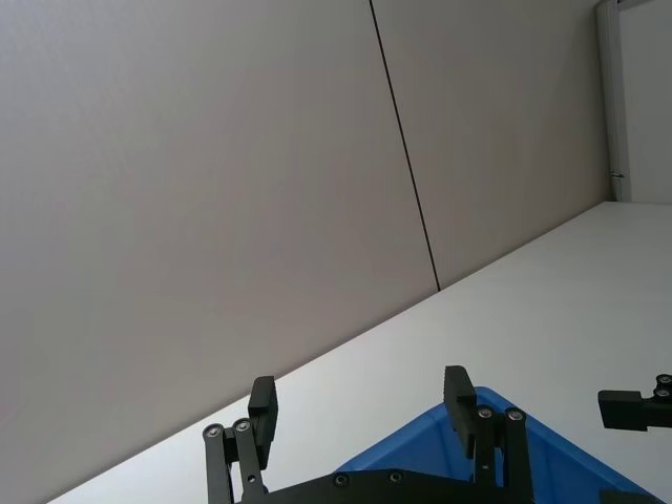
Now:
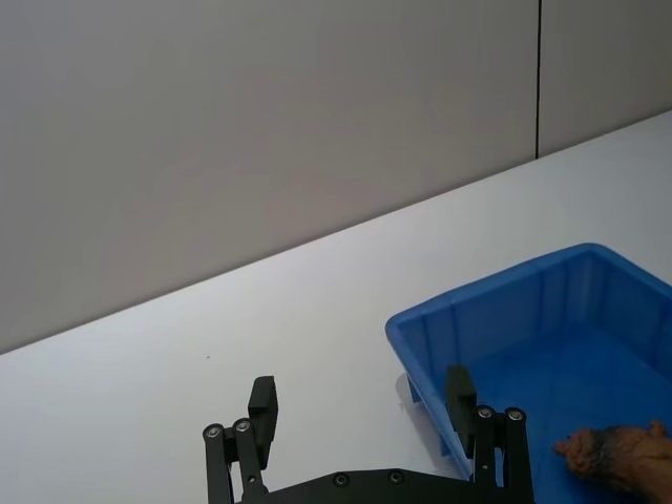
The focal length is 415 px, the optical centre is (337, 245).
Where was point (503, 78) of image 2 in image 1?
[393, 228]
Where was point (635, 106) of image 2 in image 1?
[512, 235]
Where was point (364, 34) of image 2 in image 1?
[261, 210]
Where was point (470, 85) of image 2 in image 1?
[365, 238]
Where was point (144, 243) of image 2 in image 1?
[42, 441]
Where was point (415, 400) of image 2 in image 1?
out of view
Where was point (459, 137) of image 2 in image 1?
[364, 283]
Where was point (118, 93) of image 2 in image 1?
[16, 293]
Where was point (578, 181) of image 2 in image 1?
[475, 310]
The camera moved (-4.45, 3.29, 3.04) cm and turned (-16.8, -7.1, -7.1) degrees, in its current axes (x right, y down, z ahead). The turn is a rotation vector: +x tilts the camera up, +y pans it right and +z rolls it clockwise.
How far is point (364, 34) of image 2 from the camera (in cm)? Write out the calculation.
Match in image 1: (261, 210)
Lens distortion: small
With the camera's turn undone = (261, 210) rotated by (16.8, 7.1, 7.1) degrees = (323, 75)
Disparity in x = 323 - 364 = -41 px
Pixels from centre = 323 - 337 = -14 px
Depth = (focal length * move right - pixels from centre * move ahead) / disparity = (415 * (-4.45) - (-14) * 3.04) / (-41) = (-1846.75 - (-42.56)) / (-41) = -1804.19 / (-41) = 44.0 cm
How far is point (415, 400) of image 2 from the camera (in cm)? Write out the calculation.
Match in image 1: out of view, so can't triangulate
Estimated depth ≈ 30.2 cm
